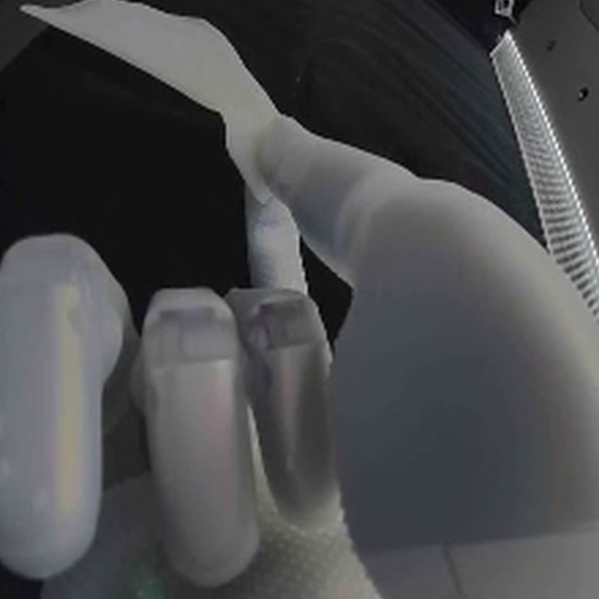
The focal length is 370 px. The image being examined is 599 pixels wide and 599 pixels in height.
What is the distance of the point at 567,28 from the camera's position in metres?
1.643

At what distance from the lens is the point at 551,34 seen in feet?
5.866

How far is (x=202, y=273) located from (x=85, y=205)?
25.7cm

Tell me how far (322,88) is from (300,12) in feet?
1.075

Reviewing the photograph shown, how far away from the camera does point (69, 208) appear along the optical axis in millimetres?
624

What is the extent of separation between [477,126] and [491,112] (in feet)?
1.049

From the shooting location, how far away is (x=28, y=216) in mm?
577

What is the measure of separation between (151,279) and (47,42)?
1.754 feet

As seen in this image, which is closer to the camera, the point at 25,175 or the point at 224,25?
the point at 25,175

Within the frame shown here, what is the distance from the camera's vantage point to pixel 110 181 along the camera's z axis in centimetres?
68.2

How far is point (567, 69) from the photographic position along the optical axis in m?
1.638

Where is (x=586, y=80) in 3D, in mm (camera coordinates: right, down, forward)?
(1603, -975, 1491)

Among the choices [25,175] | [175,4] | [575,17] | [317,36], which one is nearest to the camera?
[25,175]

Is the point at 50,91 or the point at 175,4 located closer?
the point at 50,91

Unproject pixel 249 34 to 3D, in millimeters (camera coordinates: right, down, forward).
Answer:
(-173, -653, 1016)

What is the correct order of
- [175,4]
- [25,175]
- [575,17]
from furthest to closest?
[575,17], [175,4], [25,175]

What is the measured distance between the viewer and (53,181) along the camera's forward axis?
61.9 cm

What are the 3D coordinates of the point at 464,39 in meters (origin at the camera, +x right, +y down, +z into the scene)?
(1.126, -1.455, 2.115)

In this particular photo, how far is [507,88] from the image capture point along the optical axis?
6.966 feet

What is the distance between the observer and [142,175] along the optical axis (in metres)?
0.720

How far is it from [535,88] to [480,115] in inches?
24.49

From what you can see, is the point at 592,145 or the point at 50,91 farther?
the point at 592,145

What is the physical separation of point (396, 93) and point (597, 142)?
1.139m
